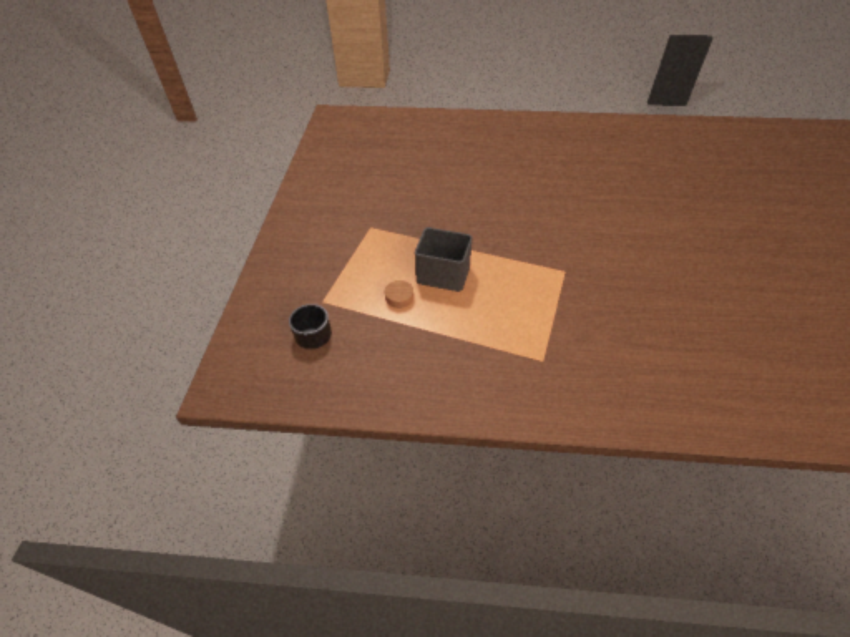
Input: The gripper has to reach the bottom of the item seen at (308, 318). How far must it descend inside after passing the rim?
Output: approx. 0.040 meters
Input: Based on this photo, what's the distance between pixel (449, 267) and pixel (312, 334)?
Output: approx. 0.271 meters
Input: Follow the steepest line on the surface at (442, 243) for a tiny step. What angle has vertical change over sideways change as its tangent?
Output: approx. 90°
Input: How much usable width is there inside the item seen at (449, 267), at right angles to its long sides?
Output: approx. 0.073 meters
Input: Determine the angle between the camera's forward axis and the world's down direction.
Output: approx. 40°
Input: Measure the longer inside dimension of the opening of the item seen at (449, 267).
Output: approx. 0.088 meters
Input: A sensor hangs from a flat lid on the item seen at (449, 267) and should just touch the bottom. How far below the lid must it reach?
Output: approx. 0.073 meters
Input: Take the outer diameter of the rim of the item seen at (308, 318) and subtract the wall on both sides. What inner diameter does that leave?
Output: approx. 0.061 meters
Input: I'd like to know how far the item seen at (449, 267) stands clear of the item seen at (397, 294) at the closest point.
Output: approx. 0.023 meters
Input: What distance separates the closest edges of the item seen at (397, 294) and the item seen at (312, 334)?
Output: approx. 0.114 meters
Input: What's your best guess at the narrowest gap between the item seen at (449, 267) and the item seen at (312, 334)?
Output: approx. 0.189 meters
